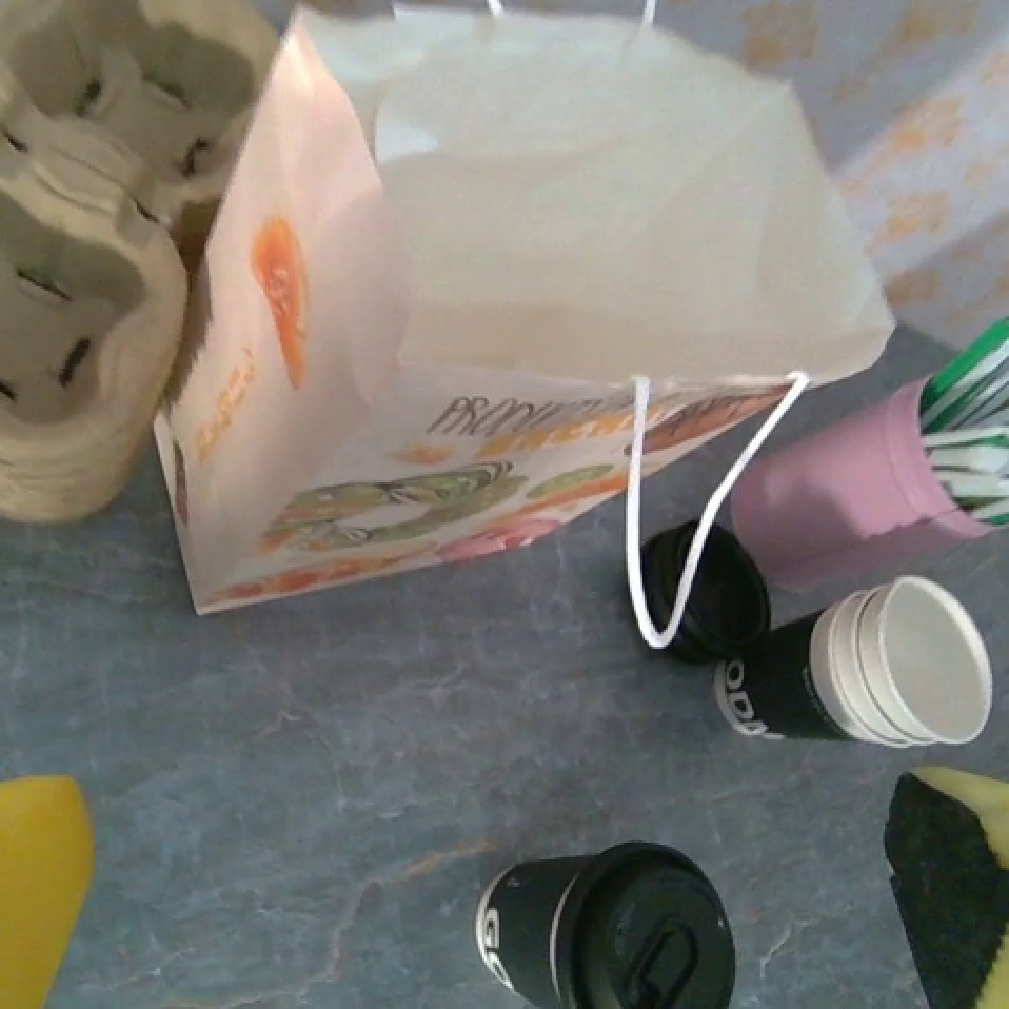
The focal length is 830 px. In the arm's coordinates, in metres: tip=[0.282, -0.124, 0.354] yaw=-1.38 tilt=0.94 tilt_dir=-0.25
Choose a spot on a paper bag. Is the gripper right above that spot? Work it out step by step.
Paper bag: at (489, 220)
Spot straight below the gripper: (119, 823)
Offset right in the picture ≈ 0.098 m
Offset up in the picture ≈ 0.246 m
Picture right, in the arm's axes = (cos(yaw), sin(yaw)) = (cos(-1.38), sin(-1.38)) = (0.190, -0.982)
Picture up, in the arm's axes = (-sin(yaw), cos(yaw)) = (0.982, 0.190)
Move = offset right × picture right + offset up × picture up = 0.098 × (0.190, -0.982) + 0.246 × (0.982, 0.190) = (0.260, -0.049) m
Goal = tip + move = (0.282, -0.124) + (0.260, -0.049) = (0.542, -0.173) m
Length of the move = √(0.260² + (-0.049)²) = 0.265 m
Lined up (within 0.02 m)? 0.265 ≥ 0.02, so no
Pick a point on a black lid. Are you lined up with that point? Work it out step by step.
Black lid: at (654, 946)
Spot straight below the gripper: (119, 823)
Offset right in the picture ≈ 0.199 m
Offset up in the picture ≈ -0.049 m
Picture right, in the arm's axes = (cos(yaw), sin(yaw)) = (cos(-1.38), sin(-1.38)) = (0.190, -0.982)
Picture up, in the arm's axes = (-sin(yaw), cos(yaw)) = (0.982, 0.190)
Move = offset right × picture right + offset up × picture up = 0.199 × (0.190, -0.982) + (-0.049) × (0.982, 0.190) = (-0.010, -0.205) m
Goal = tip + move = (0.282, -0.124) + (-0.010, -0.205) = (0.272, -0.329) m
Length of the move = √((-0.010)² + (-0.205)²) = 0.205 m
Lined up (within 0.02 m)? 0.205 ≥ 0.02, so no
